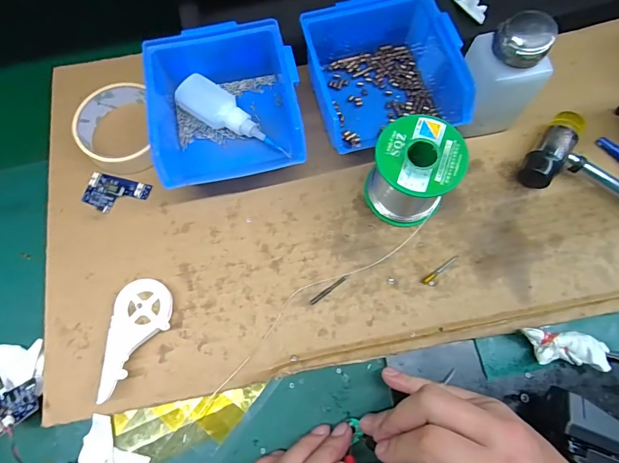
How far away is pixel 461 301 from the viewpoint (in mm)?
327

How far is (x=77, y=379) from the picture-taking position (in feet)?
1.014

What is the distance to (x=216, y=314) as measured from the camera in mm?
327

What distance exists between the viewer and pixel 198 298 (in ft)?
1.084

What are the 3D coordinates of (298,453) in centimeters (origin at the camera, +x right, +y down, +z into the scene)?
(-0.8, 16.1, 28.1)

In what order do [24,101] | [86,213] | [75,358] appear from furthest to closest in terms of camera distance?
[24,101] → [86,213] → [75,358]

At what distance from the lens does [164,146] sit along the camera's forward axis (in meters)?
0.362

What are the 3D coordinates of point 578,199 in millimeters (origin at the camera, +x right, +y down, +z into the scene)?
(242, -29, 353)

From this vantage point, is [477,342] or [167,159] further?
[167,159]

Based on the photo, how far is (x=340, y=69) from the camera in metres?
0.396

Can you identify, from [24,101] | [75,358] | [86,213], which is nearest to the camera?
[75,358]

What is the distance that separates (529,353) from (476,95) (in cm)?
21.4

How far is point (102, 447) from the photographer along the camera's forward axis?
299 mm

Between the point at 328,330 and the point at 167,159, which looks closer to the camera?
the point at 328,330

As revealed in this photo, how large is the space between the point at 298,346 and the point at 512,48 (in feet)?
0.924

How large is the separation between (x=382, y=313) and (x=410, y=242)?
2.67 inches

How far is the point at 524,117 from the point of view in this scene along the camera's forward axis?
1.261ft

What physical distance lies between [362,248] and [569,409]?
0.186m

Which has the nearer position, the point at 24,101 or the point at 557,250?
the point at 557,250

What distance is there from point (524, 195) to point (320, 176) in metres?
0.186

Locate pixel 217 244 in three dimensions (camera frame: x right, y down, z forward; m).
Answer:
(-0.083, 0.012, 0.345)

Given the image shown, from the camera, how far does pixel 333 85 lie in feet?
1.279

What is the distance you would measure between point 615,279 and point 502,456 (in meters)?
0.201
